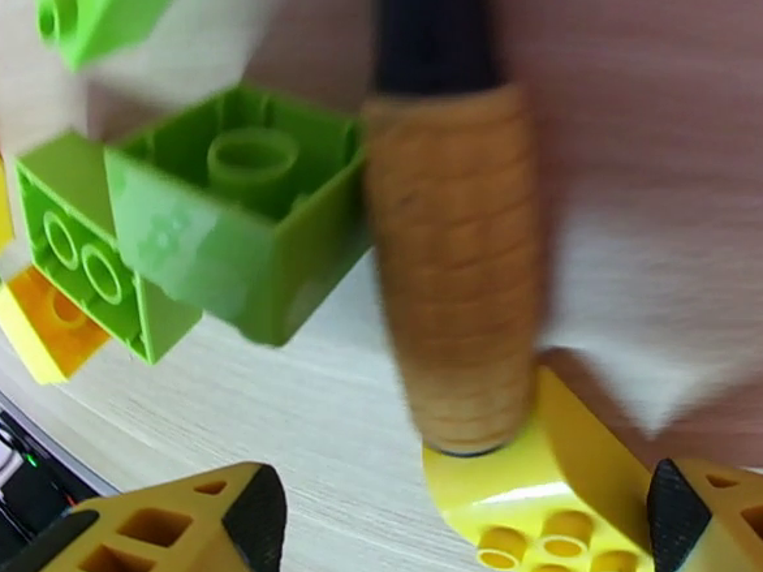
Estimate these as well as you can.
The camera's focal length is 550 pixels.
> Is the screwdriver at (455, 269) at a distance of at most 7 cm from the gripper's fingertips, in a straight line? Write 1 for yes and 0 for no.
1
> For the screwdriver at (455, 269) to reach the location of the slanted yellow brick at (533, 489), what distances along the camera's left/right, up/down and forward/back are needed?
1.3 cm right, 3.8 cm down, 1.7 cm forward
